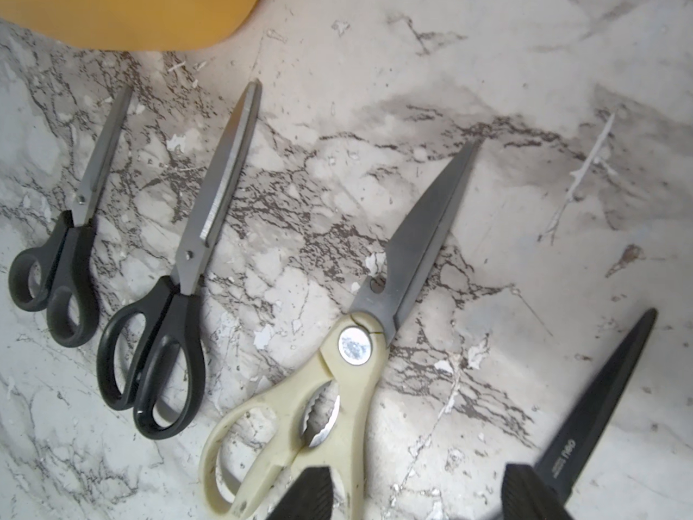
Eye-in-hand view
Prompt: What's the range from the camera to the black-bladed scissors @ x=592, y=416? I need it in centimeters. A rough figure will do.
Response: 11

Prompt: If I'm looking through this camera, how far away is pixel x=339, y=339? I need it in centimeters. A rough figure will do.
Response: 15

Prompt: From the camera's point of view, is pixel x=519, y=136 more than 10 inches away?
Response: no

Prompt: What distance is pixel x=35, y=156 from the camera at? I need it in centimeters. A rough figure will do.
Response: 24

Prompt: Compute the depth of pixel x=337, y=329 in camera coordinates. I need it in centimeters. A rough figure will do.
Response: 15

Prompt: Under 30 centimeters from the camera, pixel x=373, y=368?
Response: yes

